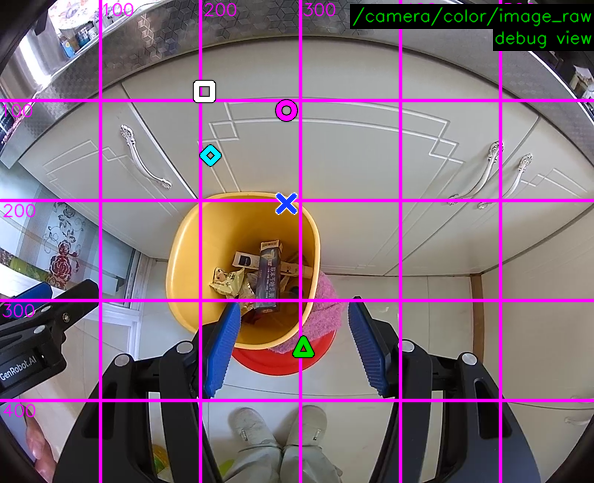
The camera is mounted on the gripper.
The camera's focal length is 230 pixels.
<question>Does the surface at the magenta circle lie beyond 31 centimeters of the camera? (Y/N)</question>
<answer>N</answer>
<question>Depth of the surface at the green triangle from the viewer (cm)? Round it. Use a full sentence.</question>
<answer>Along the camera's viewing axis, the surface at the green triangle is 47 centimeters out.</answer>
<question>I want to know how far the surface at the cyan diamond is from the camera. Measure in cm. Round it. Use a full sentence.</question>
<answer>From where the picture was taken, the surface at the cyan diamond is about 25 centimeters away.</answer>
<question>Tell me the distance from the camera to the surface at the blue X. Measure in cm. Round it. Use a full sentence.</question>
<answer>The photo places the surface at the blue X at a depth of 31 centimeters.</answer>
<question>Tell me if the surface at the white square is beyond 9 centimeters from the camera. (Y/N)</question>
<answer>Y</answer>
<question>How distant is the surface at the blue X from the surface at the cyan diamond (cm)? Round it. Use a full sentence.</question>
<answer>The surface at the cyan diamond and the surface at the blue X are 12 centimeters apart.</answer>
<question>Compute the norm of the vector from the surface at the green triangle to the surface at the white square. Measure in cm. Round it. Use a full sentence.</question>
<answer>In the real scene, the surface at the green triangle and the surface at the white square are separated by 48 centimeters, point to point.</answer>
